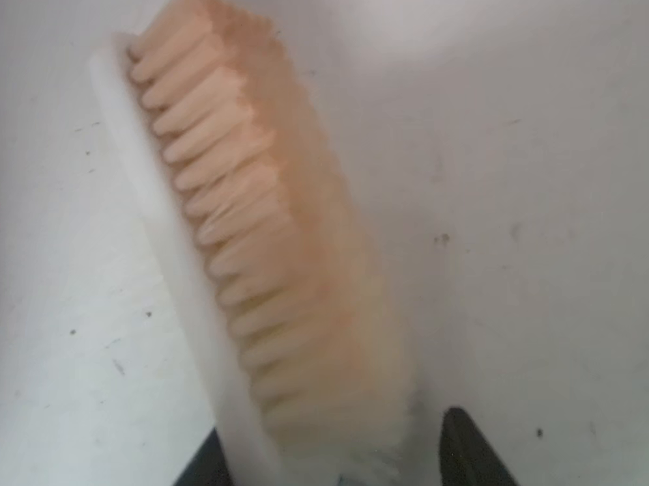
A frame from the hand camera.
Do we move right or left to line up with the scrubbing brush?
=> left
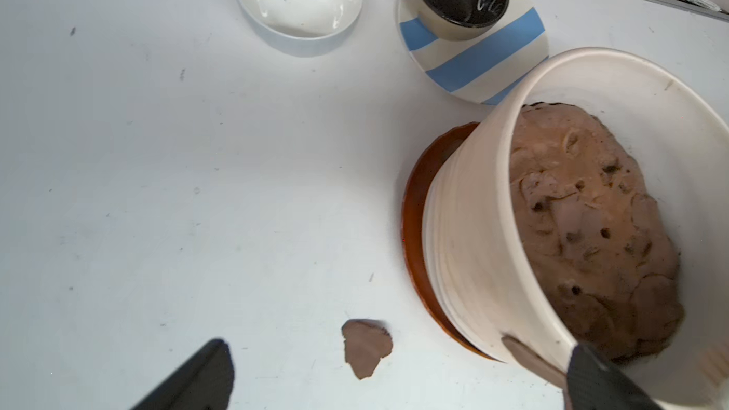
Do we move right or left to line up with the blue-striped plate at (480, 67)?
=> right
